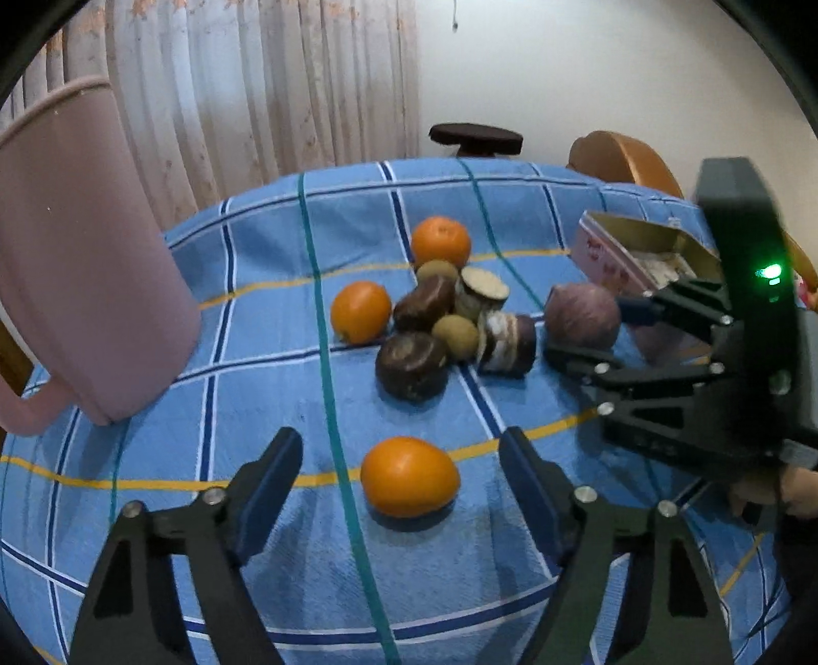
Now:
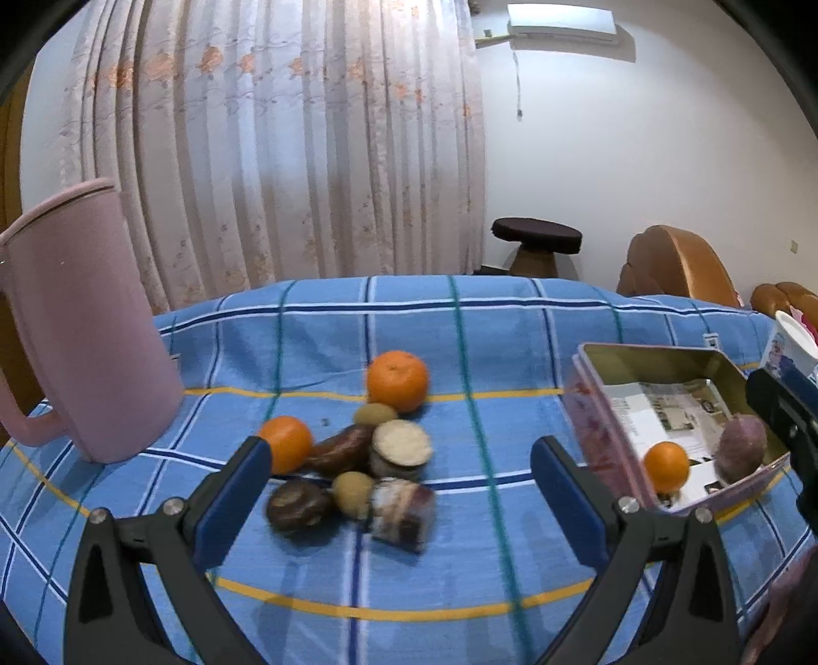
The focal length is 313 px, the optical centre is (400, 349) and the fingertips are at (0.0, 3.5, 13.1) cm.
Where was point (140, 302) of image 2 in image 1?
[145, 212]
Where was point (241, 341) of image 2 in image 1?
[261, 236]
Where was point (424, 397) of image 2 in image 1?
[469, 255]
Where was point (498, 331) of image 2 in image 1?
[510, 202]
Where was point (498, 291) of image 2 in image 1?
[502, 170]
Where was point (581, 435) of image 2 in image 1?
[596, 281]
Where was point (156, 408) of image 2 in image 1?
[179, 332]
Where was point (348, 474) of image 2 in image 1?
[447, 318]
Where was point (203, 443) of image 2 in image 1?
[251, 344]
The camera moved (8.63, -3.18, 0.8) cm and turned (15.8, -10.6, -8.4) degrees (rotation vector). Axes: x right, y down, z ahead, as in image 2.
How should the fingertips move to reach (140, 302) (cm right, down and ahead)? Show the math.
Match in image 1: (145, 212)
Lens distortion: too large to triangulate
Depth ~ 19.2 cm
Right of the camera ~ -21.7 cm
Down from the camera ~ -3.9 cm
From the fingertips = (right, down, depth) - fingertips = (-21.7, -3.9, 19.2) - (0.0, 3.5, 13.1) = (-21.7, -7.4, 6.1) cm
If I closed now, would that point be between the fingertips? no
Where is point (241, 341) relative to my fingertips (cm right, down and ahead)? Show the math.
Match in image 1: (261, 236)
Lens distortion: significant, but it mostly cancels in the depth
With the camera's turn undone = (261, 236) rotated by (-15.8, 10.6, 8.4) degrees = (342, 318)
Parallax in x = 342 - 241 = 101 px
Pixels from centre = 342 - 400 = -58 px
Depth = (focal length * move right - pixels from centre * move ahead) / parallax = (313 * 8.63 - (-58) * 0.8) / 101 = (2701.19 - (-46.4)) / 101 = 2747.59 / 101 = 27.2 cm
Right of the camera ~ -15.1 cm
Down from the camera ~ -0.8 cm
From the fingertips = (right, down, depth) - fingertips = (-15.1, -0.8, 27.2) - (0.0, 3.5, 13.1) = (-15.1, -4.3, 14.1) cm
If I closed now, would that point be between the fingertips? no
